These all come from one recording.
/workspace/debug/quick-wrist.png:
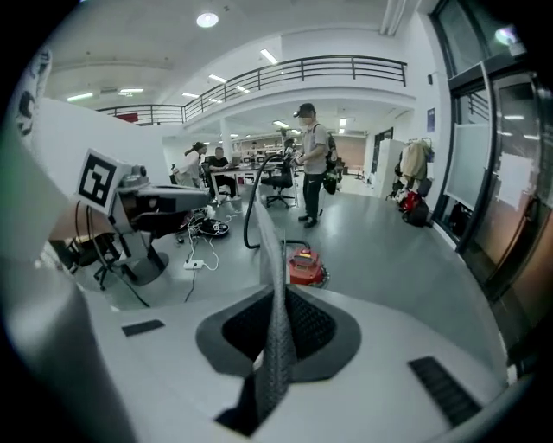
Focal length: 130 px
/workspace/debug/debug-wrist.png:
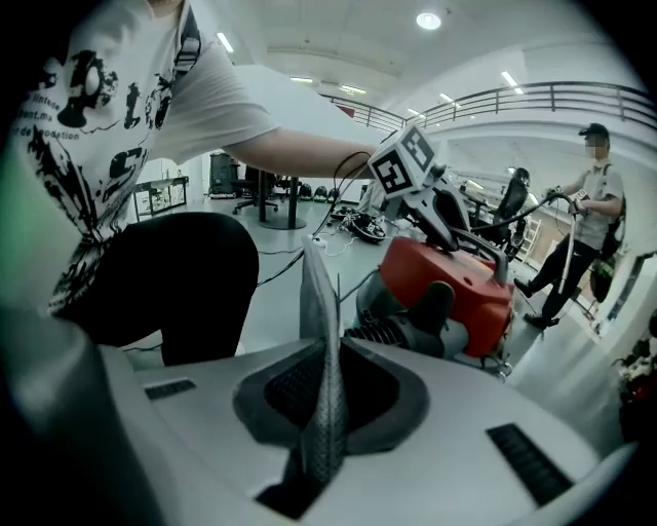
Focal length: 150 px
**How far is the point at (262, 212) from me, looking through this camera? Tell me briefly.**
About 5 ft.

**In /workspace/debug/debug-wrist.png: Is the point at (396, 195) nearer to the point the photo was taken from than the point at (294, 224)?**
yes

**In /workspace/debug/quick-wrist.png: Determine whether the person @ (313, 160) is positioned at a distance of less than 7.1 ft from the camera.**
yes

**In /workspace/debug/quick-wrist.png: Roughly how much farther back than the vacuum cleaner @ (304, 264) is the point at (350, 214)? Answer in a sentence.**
It's 5 ft deeper.

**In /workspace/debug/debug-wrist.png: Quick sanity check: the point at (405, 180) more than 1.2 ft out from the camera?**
no

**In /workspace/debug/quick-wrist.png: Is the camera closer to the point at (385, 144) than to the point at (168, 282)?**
no

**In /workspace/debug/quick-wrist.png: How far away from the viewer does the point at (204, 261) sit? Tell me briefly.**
Around 4 ft.

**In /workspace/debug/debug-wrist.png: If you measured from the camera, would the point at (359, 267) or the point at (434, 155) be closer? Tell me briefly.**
The point at (434, 155).

